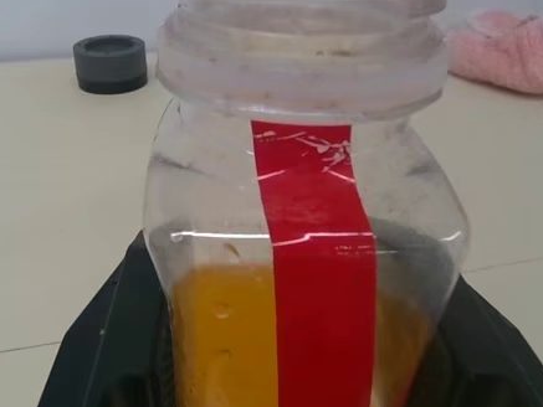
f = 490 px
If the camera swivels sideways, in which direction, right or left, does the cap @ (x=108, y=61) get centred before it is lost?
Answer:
left
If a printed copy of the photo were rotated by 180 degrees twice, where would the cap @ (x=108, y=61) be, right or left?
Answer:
left
